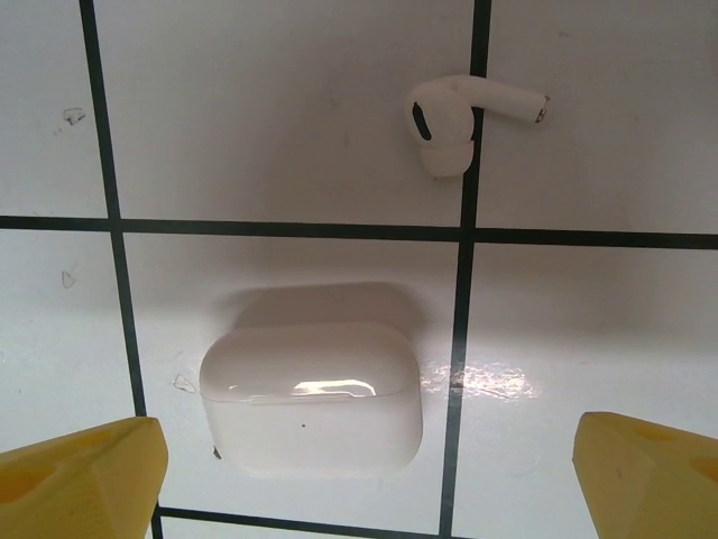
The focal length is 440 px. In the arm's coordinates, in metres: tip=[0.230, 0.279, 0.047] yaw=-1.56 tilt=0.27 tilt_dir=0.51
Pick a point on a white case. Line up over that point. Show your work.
White case: at (312, 393)
Where the gripper would land: (378, 391)
Offset right in the image ~ -0.017 m
Offset up in the image ~ -0.001 m
Image right, in the arm's axes = (cos(yaw), sin(yaw)) = (cos(-1.56), sin(-1.56)) = (0.011, -1.000)
Image up, in the arm's axes = (-sin(yaw), cos(yaw)) = (1.000, 0.011)
Move = offset right * image right + offset up * image up = -0.017 * (0.011, -1.000) + (-0.001) * (1.000, 0.011) = (-0.001, 0.017) m
New position = tip + move = (0.230, 0.279) + (-0.001, 0.017) = (0.229, 0.296) m
Distance to move = sqrt((-0.001)**2 + 0.017**2) = 0.017 m
Lined up before the move (within 0.02 m)? 0.017 < 0.02, so yes
